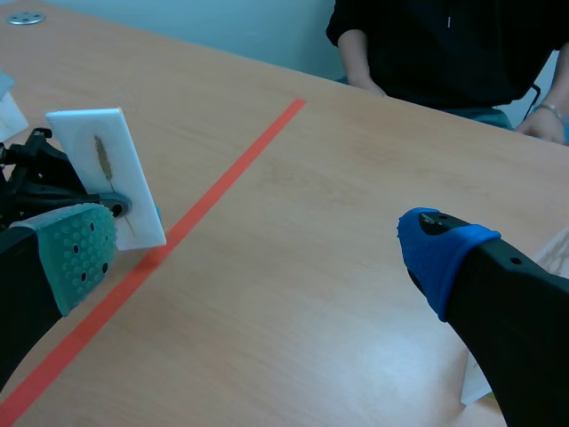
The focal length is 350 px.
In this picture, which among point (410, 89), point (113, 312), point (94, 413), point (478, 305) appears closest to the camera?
point (478, 305)

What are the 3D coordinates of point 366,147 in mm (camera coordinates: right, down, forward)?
(116, -98, 528)

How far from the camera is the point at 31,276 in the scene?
8.4 centimetres

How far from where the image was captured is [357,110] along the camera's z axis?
59.7 centimetres

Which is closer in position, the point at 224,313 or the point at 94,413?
the point at 94,413

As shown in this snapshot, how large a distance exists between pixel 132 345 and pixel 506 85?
858 millimetres

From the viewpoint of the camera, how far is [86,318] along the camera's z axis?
0.321 m

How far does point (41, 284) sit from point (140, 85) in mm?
605

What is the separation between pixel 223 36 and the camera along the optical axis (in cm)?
107.6

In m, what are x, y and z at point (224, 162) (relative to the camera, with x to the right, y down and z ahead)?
(-0.091, -0.069, 0.484)

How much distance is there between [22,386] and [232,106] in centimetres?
45.5

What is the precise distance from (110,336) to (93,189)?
0.133 m

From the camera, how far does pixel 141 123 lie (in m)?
0.532

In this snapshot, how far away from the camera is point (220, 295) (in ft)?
1.139

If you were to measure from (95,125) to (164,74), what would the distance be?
43.7 centimetres

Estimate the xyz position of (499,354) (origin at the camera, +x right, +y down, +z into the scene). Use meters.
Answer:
(0.046, 0.032, 0.076)

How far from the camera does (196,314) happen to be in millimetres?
331

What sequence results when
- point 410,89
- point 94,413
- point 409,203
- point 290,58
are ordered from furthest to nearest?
point 290,58 > point 410,89 > point 409,203 > point 94,413

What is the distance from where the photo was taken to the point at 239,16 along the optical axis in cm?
104.1

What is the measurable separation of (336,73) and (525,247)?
972 mm

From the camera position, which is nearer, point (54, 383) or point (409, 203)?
point (54, 383)

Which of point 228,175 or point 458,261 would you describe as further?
point 228,175

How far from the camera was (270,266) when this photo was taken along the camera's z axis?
374 mm
